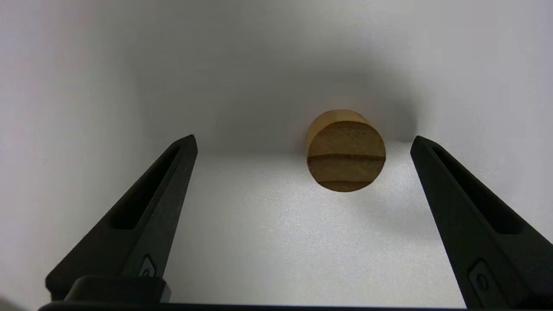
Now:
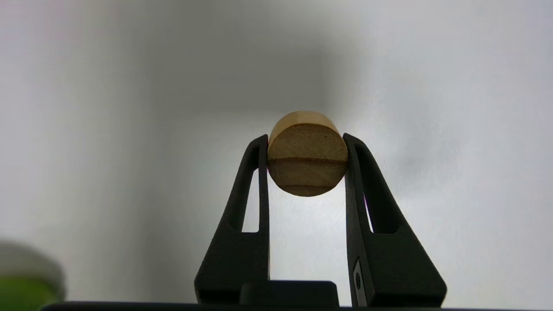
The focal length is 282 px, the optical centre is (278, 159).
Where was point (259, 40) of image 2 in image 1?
[230, 71]
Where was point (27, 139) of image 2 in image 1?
out of view
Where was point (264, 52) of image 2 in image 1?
[237, 84]
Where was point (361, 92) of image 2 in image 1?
hidden
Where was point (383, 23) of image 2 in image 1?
[385, 45]
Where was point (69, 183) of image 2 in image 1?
[24, 233]
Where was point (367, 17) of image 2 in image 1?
[364, 39]
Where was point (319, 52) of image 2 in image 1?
[305, 82]
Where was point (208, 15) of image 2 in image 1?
[166, 42]
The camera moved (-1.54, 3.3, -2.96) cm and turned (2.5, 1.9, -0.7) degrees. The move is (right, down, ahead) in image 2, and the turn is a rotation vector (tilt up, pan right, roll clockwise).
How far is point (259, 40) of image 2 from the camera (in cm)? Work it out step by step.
Match in image 1: (230, 71)
Lens distortion: small
Corrected for the turn = (230, 71) rotated by (-2.5, -1.9, 0.7) degrees = (222, 83)
Shift in y = 83 - 40 = 43 px
Pixels from centre = 83 - 159 = -76 px
Depth = (focal length * move down - pixels from centre * move ahead) / shift = (282 * 3.3 - (-76) * (-2.96)) / 43 = (930.6 - 224.96) / 43 = 705.64 / 43 = 16.4 cm
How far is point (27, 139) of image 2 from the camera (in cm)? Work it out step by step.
Match in image 1: out of view, so can't triangulate
Depth by eye ~ 17.9 cm
